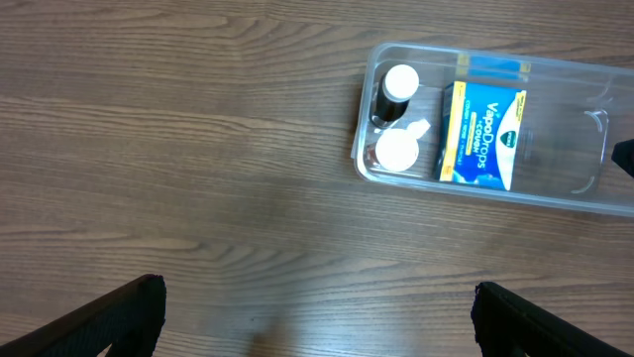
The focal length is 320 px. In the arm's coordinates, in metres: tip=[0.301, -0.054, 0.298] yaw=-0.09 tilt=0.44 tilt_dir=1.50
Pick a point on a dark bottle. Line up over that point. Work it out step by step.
Dark bottle: pixel (399, 80)
Spot straight below the gripper: (319, 202)
Error right in the image ≈ 0.071 m
Error up in the image ≈ 0.118 m
Image right, in the arm's axes = (cos(yaw), sin(yaw)) = (cos(-0.09), sin(-0.09)) = (0.996, -0.090)
Image up, in the arm's axes = (-sin(yaw), cos(yaw)) = (0.090, 0.996)
Move = error right × image right + error up × image up = 0.071 × (0.996, -0.090) + 0.118 × (0.090, 0.996) = (0.081, 0.111) m
Target = tip + move = (0.301, -0.054) + (0.081, 0.111) = (0.382, 0.057) m
Length of the move = √(0.081² + 0.111²) = 0.137 m
Lined up before moving (within 0.02 m)? 0.137 ≥ 0.02, so no
